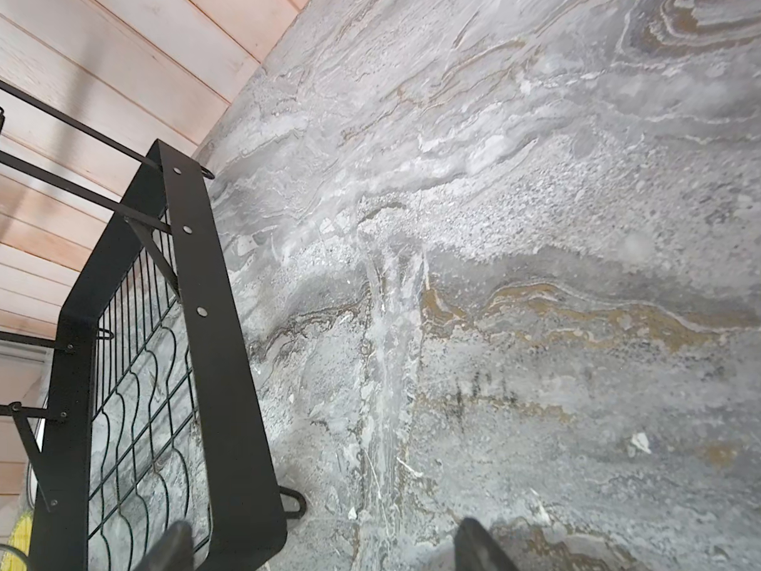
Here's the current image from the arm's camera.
Pushed sideways the long way to the frame's border, which border does the dish rack at (153,421) hit, left or right? Answer: Right.
Splitting the image down the middle and listing items per half, on which half's list, left or right, does the dish rack at (153,421) appear? Answer: Left.
